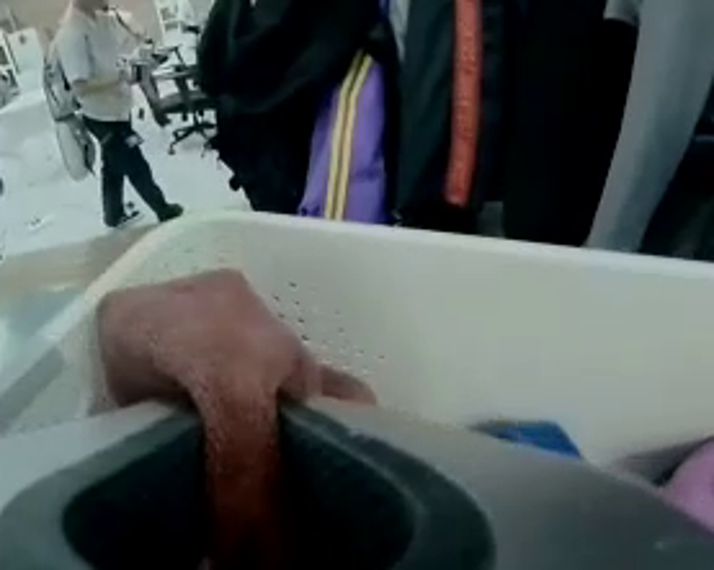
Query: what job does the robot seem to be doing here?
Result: sorting or handling laundry
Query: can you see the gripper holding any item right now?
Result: no, nothing clearly in its grip
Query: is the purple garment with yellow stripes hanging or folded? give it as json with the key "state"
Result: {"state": "hanging"}
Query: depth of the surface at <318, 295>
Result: 171 millimeters
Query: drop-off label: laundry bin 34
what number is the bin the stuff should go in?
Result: it should go in bin 34.
